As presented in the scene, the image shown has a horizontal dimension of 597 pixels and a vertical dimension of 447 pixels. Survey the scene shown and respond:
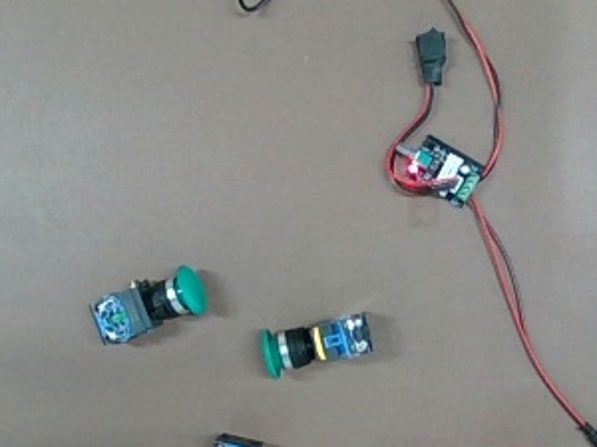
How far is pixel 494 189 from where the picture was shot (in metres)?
0.57

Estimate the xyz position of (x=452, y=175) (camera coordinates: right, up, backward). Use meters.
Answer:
(0.112, 0.034, -0.560)

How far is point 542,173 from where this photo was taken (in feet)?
1.85

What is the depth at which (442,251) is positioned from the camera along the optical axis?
0.57 meters

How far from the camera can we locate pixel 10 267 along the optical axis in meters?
0.61

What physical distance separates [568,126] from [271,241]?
23.4cm

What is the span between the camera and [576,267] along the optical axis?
22.01 inches

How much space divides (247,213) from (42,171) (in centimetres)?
16.1

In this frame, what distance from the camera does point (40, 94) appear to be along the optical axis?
0.61 meters

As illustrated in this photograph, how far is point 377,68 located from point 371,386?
237 millimetres

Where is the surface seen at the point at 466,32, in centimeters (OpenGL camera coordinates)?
(12.3, 13.8, -57.6)

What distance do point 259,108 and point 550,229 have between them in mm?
234

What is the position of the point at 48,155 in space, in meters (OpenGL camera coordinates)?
(-0.190, 0.050, -0.609)

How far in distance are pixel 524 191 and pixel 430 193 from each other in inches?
2.71

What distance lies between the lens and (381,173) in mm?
579

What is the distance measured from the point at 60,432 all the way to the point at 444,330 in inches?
12.13

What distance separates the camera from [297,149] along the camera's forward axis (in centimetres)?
58.7

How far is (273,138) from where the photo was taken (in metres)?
0.59
